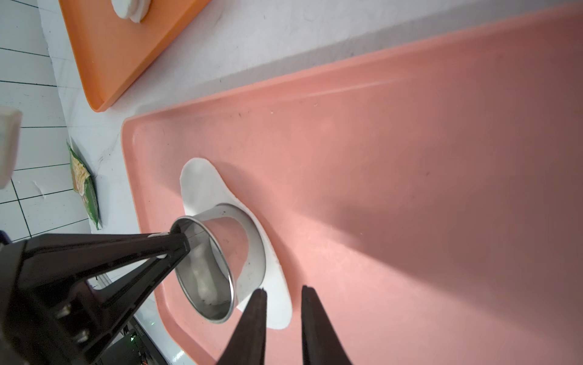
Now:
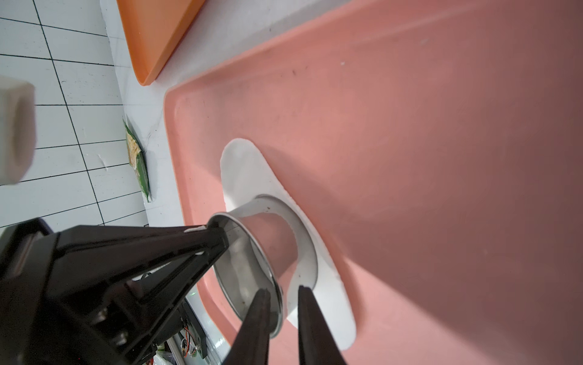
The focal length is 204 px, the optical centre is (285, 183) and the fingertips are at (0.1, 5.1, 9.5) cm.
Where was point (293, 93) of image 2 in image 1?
[240, 129]
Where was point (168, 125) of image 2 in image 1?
[126, 151]
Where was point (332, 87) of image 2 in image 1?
[266, 127]
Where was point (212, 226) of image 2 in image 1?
[174, 231]
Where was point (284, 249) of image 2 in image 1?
[237, 244]
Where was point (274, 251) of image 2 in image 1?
[229, 245]
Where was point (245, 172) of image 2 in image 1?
[203, 186]
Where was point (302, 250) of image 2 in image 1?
[252, 243]
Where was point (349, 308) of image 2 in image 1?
[287, 292]
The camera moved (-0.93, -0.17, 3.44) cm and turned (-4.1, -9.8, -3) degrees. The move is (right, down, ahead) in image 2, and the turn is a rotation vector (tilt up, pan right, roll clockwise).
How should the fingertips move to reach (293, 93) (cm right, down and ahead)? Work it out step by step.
In image 1: (240, 129)
Lens distortion: small
Without the rotation = (240, 129) rotated by (4.1, 9.8, 3) degrees = (278, 113)
Shift in y = 113 - 93 = 20 px
Pixels from centre = 113 - 183 = -70 px
Depth = (focal length · move down - pixels from centre · move ahead) / shift = (204 · (-0.17) - (-70) · 3.44) / 20 = (-34.68 - (-240.8)) / 20 = 206.12 / 20 = 10.3 cm
Right of the camera ≈ 0.4 cm
Down from the camera ≈ -4.2 cm
Offset = (right, down, depth) - fingertips = (0.4, -4.2, 10.3) - (0.1, 5.1, 9.5) = (0.3, -9.3, 0.8) cm
Is that point where the fingertips would close? no
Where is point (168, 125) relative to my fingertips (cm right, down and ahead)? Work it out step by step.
In image 1: (126, 151)
Lens distortion: small
Without the rotation = (126, 151) rotated by (4.1, 9.8, 3) degrees = (176, 133)
Shift in x = 176 - 168 = 8 px, too small to triangulate
Estimated depth ≈ 24.1 cm
Right of the camera ≈ -13.7 cm
Down from the camera ≈ -6.4 cm
Offset = (right, down, depth) - fingertips = (-13.7, -6.4, 24.1) - (0.1, 5.1, 9.5) = (-13.8, -11.5, 14.6) cm
Is that point where the fingertips would close? no
